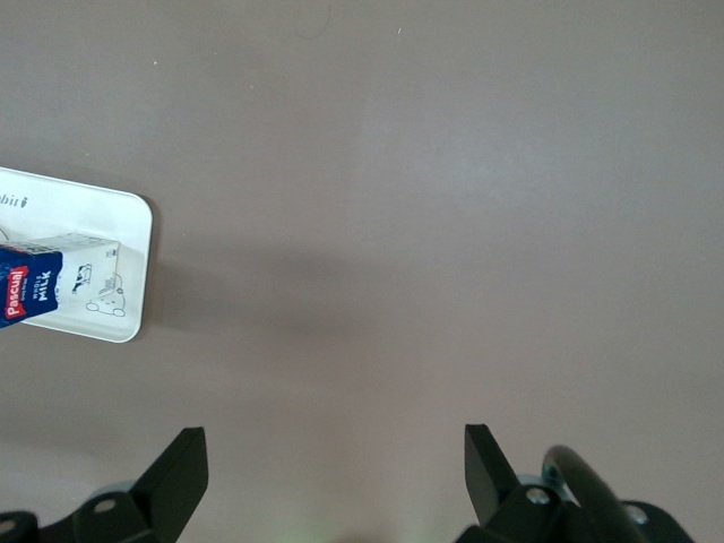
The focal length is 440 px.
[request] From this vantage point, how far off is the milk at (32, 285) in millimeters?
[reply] about 489 mm
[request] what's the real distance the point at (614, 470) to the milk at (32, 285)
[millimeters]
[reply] about 801 mm
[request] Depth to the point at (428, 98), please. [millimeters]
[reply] about 567 mm
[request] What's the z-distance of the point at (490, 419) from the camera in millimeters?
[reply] about 632 mm
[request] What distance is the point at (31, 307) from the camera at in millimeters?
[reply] about 493 mm
